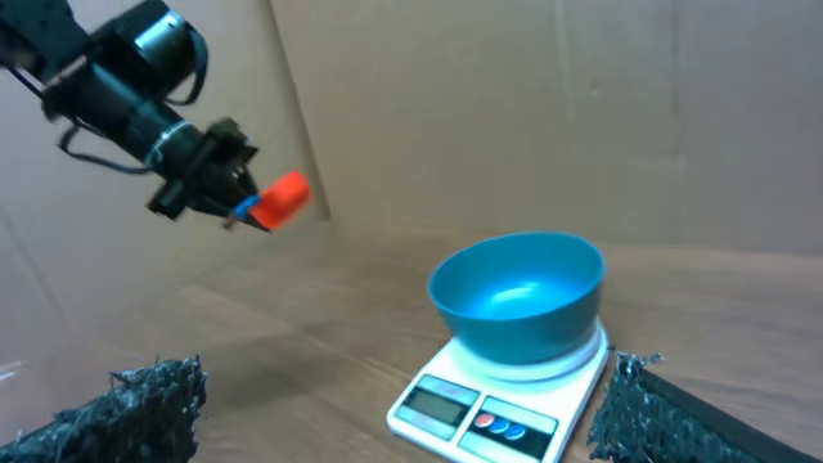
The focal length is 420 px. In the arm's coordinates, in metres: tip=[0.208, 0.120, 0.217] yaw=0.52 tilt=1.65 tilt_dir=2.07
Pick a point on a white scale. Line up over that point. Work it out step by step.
White scale: pixel (479, 414)
Where the gripper would land: below the picture
Error right in the picture ≈ 0.012 m
Error up in the picture ≈ 0.204 m
Picture right, in the arm's axes = (cos(yaw), sin(yaw)) = (cos(0.52), sin(0.52)) = (0.868, 0.497)
Picture up, in the arm's axes = (-sin(yaw), cos(yaw)) = (-0.497, 0.868)
Move = error right × picture right + error up × picture up = 0.012 × (0.868, 0.497) + 0.204 × (-0.497, 0.868) = (-0.091, 0.183) m
New position = tip + move = (0.208, 0.120) + (-0.091, 0.183) = (0.117, 0.303) m
Distance to move = √((-0.091)² + 0.183²) = 0.204 m
Lined up to begin with (within 0.02 m)? 0.204 ≥ 0.02, so no
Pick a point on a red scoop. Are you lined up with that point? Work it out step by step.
Red scoop: pixel (284, 194)
Where the gripper would land: below the picture
Error right in the picture ≈ -0.123 m
Error up in the picture ≈ 0.301 m
Picture right, in the arm's axes = (cos(yaw), sin(yaw)) = (cos(0.52), sin(0.52)) = (0.868, 0.497)
Picture up, in the arm's axes = (-sin(yaw), cos(yaw)) = (-0.497, 0.868)
Move = error right × picture right + error up × picture up = -0.123 × (0.868, 0.497) + 0.301 × (-0.497, 0.868) = (-0.256, 0.200) m
New position = tip + move = (0.208, 0.120) + (-0.256, 0.200) = (-0.048, 0.320) m
Distance to move = √((-0.256)² + 0.200²) = 0.325 m
Lined up (within 0.02 m)? 0.325 ≥ 0.02, so no
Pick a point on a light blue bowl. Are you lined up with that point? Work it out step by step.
Light blue bowl: pixel (517, 295)
Where the gripper would land: below the picture
Error right in the picture ≈ 0.081 m
Error up in the picture ≈ 0.341 m
Picture right, in the arm's axes = (cos(yaw), sin(yaw)) = (cos(0.52), sin(0.52)) = (0.868, 0.497)
Picture up, in the arm's axes = (-sin(yaw), cos(yaw)) = (-0.497, 0.868)
Move = error right × picture right + error up × picture up = 0.081 × (0.868, 0.497) + 0.341 × (-0.497, 0.868) = (-0.099, 0.336) m
New position = tip + move = (0.208, 0.120) + (-0.099, 0.336) = (0.109, 0.456) m
Distance to move = √((-0.099)² + 0.336²) = 0.350 m
Lined up (within 0.02 m)? 0.350 ≥ 0.02, so no
